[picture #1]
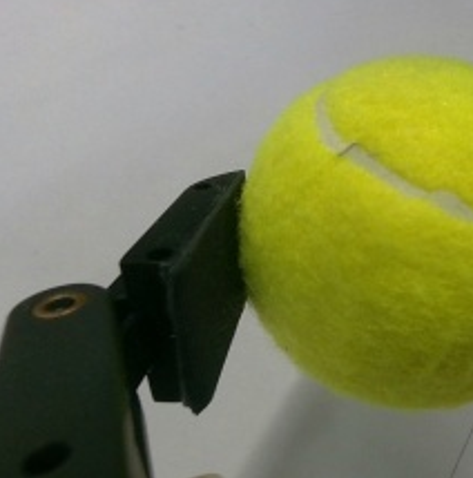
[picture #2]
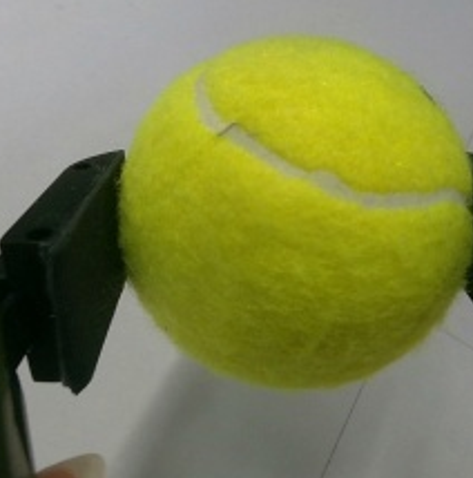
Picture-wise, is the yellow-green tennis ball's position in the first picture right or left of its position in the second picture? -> Right.
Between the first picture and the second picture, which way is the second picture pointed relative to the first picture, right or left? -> Right.
